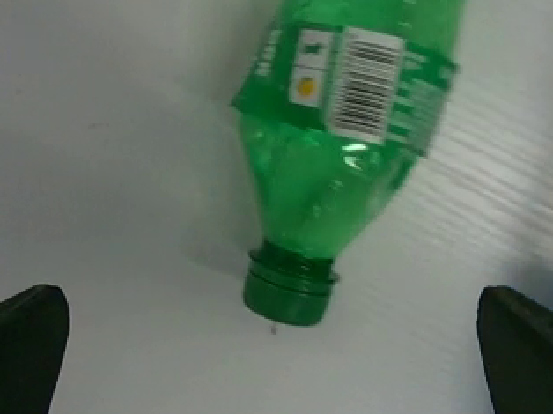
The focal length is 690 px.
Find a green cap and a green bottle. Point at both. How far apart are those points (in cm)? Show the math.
Green cap: at (289, 284), depth ≈ 22.4 cm
Green bottle: at (340, 99), depth ≈ 19.6 cm
Difference across the image ≈ 5.7 cm
Depth difference = 22.4 − 19.6 = 2.8 cm
Straight-line distance = √(difference across the image² + depth difference²) = √(5.7² + 2.8²) = 6.4 cm
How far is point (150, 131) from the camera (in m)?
0.255
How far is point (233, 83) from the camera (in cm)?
25.4
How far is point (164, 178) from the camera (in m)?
0.258
